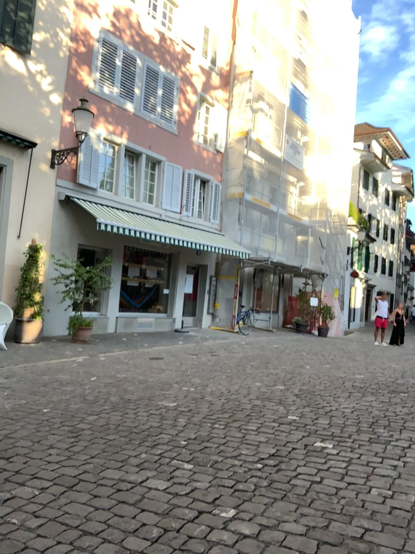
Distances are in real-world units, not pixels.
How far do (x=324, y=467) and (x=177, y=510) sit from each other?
120cm

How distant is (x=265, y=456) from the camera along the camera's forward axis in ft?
11.3

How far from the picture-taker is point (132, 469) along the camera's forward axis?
318 cm

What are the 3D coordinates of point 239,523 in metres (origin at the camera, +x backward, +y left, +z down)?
(-2.42, -0.17, 1.32)

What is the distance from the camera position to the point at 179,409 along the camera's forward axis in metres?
4.66

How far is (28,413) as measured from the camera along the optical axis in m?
4.38

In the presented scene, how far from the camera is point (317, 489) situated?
2.88 metres

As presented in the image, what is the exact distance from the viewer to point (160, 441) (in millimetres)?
3748

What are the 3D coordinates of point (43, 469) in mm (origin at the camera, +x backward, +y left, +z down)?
(-3176, 1125, 1366)

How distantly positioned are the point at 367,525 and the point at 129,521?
1246 millimetres

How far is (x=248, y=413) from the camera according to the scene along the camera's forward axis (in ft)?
15.0

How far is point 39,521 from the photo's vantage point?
2477 mm

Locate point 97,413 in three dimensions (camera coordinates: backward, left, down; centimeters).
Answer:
(-445, 106, 137)

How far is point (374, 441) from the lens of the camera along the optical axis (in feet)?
12.6
